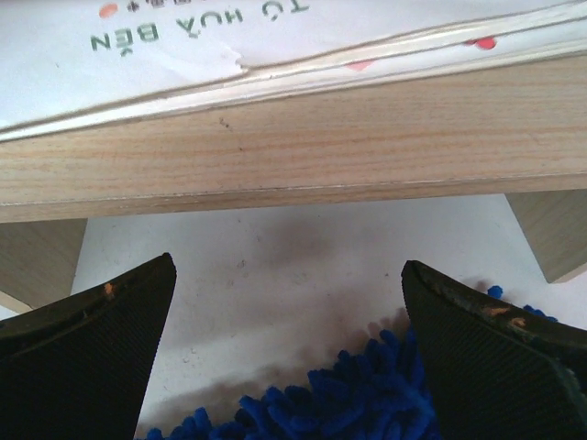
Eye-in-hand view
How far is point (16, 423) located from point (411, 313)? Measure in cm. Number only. 12.3
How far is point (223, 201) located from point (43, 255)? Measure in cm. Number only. 14.1
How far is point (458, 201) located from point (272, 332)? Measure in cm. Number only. 16.9
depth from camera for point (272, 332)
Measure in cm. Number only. 21.8
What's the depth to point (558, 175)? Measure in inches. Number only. 5.2
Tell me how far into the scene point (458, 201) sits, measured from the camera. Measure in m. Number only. 0.274
